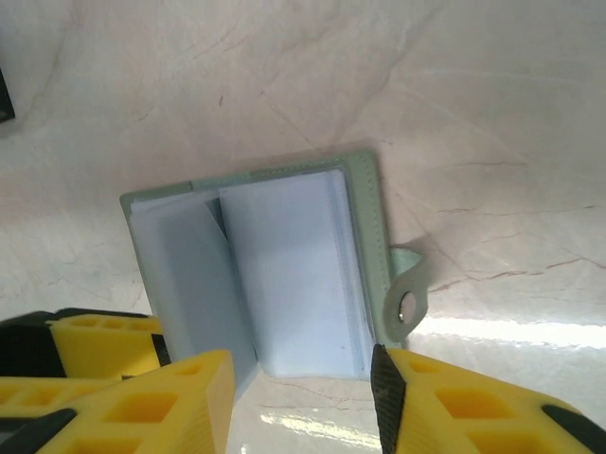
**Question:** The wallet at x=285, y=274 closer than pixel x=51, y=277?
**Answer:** Yes

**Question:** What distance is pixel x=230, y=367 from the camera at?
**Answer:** Approximately 3.5 inches

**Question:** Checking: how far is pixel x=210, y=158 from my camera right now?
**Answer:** Approximately 7.4 inches

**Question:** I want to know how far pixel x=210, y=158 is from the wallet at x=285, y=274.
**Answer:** Approximately 2.8 inches

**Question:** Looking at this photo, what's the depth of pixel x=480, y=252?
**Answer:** Approximately 5.4 inches

